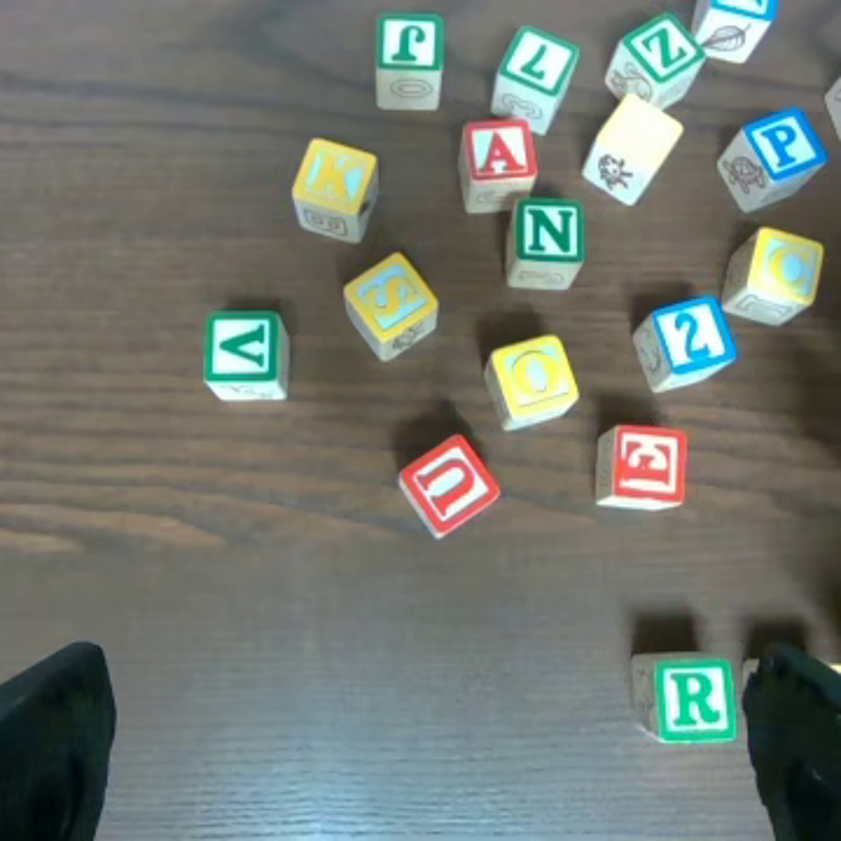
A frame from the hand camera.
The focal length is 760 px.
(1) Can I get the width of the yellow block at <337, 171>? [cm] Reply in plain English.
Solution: The real-world width of the yellow block at <337, 171> is close to 2.9 centimeters.
